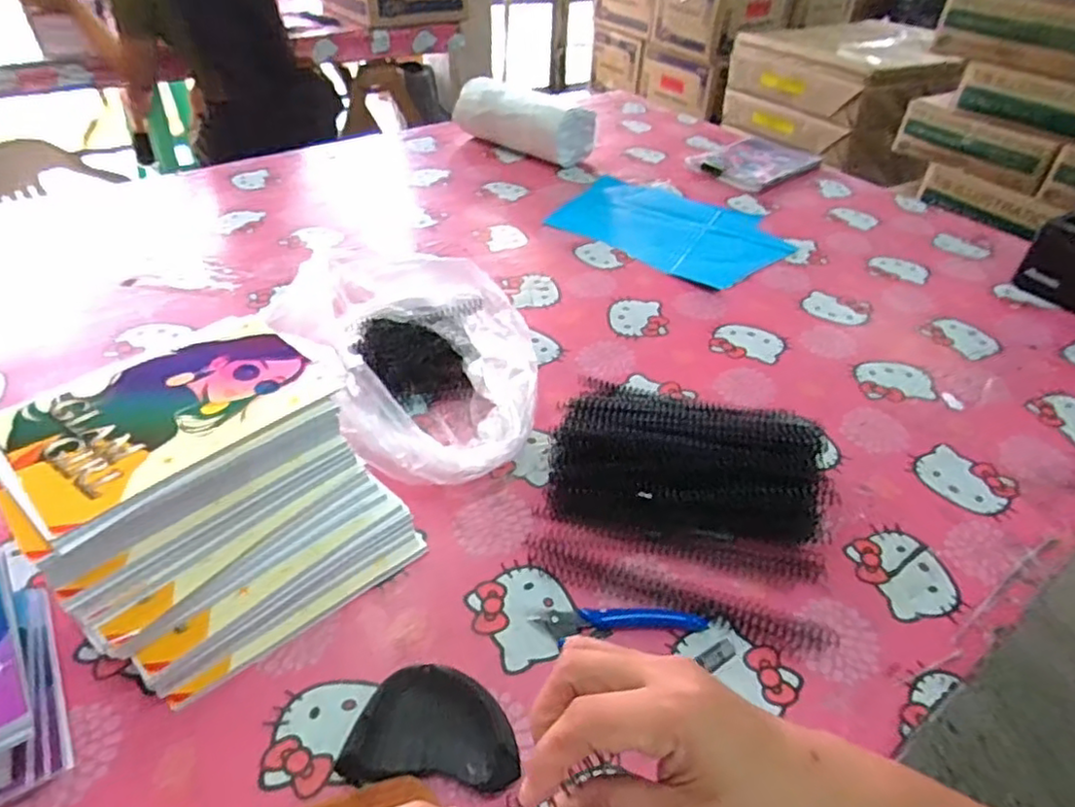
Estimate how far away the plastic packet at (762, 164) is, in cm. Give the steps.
Edges: (688, 159), (821, 163)
Real size ≈ 24.4 cm
Size in pixels = √((821 − 688)² + (163 − 159)²) = 133 px
Focal length ≈ 650 px
Depth = focal length × real size / size in pixels = 650 × 24.4 / 133 = 119.2 cm
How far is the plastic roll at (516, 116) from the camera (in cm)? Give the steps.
Edges: (457, 99), (595, 143)
Real size ≈ 26.6 cm
Size in pixels = √((595 − 457)² + (143 − 99)²) = 145 px
Depth = focal length × real size / size in pixels = 650 × 26.6 / 145 = 119.2 cm
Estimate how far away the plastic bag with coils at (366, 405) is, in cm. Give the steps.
Edges: (269, 328), (529, 328)
Real size ≈ 25.5 cm
Size in pixels = 529 − 269 = 260 px
Depth = focal length × real size / size in pixels = 650 × 25.5 / 260 = 63.8 cm
